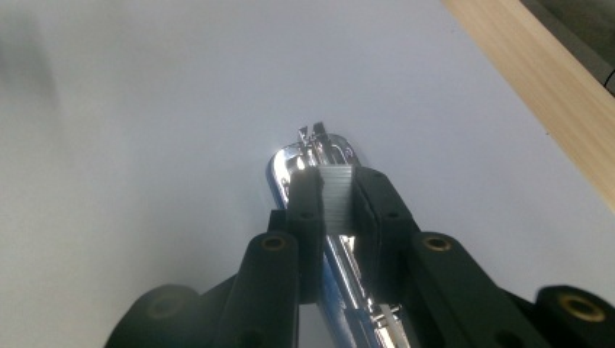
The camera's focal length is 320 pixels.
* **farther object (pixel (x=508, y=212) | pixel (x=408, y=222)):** Pixel (x=508, y=212).
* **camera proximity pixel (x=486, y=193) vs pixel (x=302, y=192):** Pixel (x=302, y=192).
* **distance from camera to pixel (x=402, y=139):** 219 mm.
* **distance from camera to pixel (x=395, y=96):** 234 mm.
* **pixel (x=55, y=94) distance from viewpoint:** 223 mm.
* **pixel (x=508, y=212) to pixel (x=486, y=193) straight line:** 17 mm.
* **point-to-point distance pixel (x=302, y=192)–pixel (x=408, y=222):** 30 mm.
